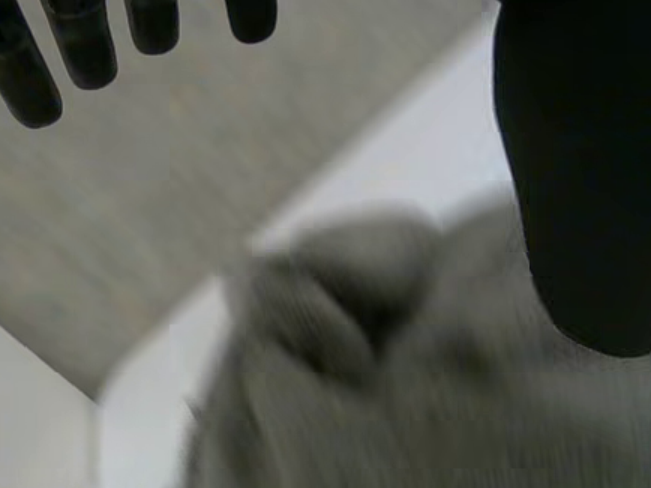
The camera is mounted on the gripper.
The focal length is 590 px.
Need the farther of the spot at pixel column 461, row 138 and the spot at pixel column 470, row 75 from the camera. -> The spot at pixel column 470, row 75.
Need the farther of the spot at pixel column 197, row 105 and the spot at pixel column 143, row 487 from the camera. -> The spot at pixel column 197, row 105.
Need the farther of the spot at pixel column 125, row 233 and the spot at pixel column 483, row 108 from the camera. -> The spot at pixel column 125, row 233.
